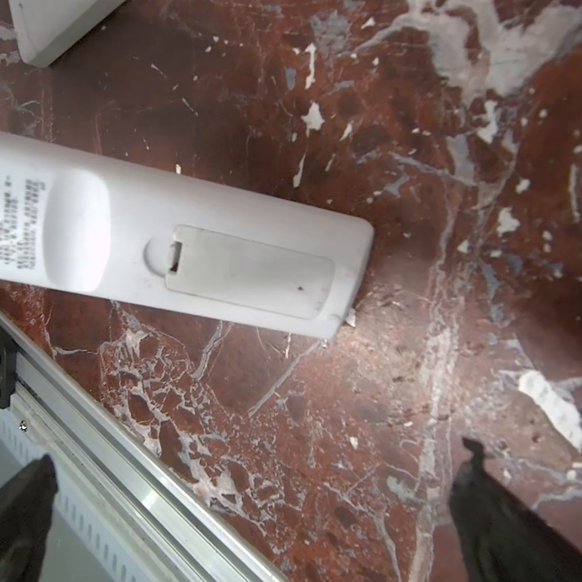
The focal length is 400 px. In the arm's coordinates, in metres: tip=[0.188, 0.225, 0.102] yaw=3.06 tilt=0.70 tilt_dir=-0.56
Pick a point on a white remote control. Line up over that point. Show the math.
White remote control: pixel (95, 216)
Spot straight below the gripper: (374, 347)
Offset right in the image ≈ -0.071 m
Offset up in the image ≈ 0.054 m
Image right, in the arm's axes = (cos(yaw), sin(yaw)) = (cos(3.06), sin(3.06)) = (-0.997, 0.082)
Image up, in the arm's axes = (-sin(yaw), cos(yaw)) = (-0.082, -0.997)
Move = offset right × image right + offset up × image up = -0.071 × (-0.997, 0.082) + 0.054 × (-0.082, -0.997) = (0.066, -0.060) m
Goal = tip + move = (0.188, 0.225) + (0.066, -0.060) = (0.254, 0.165) m
Length of the move = √(0.066² + (-0.060)²) = 0.089 m
Lined up to begin with (within 0.02 m)? 0.089 ≥ 0.02, so no
